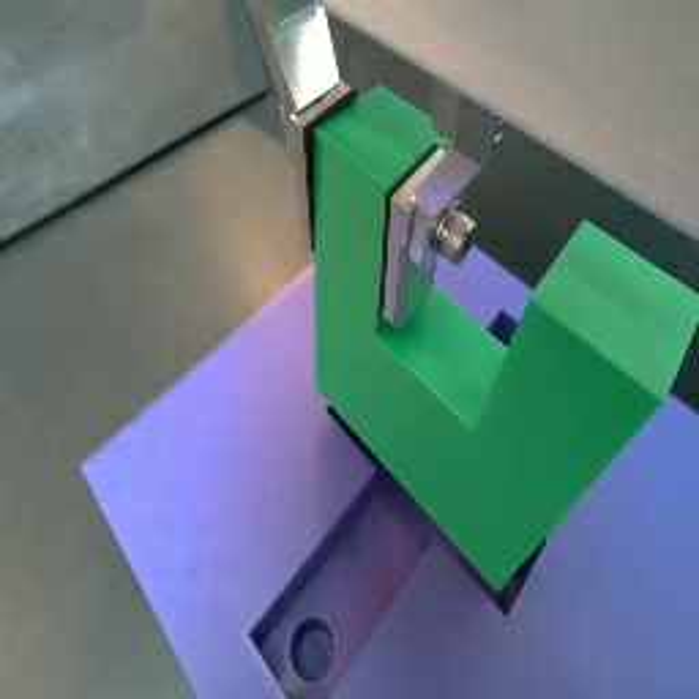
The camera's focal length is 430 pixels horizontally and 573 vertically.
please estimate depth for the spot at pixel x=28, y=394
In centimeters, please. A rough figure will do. 28cm.
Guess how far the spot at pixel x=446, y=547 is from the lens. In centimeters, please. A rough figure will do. 19cm.
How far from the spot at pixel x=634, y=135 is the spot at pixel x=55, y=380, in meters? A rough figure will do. 0.33m.
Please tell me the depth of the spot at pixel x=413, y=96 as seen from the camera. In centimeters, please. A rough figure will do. 35cm.
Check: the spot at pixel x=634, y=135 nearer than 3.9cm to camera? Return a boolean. False
